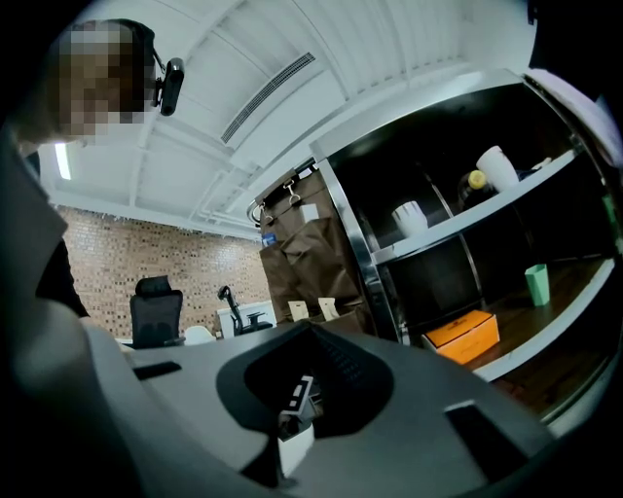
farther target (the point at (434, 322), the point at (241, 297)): The point at (241, 297).
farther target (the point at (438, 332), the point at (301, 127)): The point at (301, 127).
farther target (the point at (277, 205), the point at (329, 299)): The point at (277, 205).
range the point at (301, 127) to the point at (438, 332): 2.12 m.
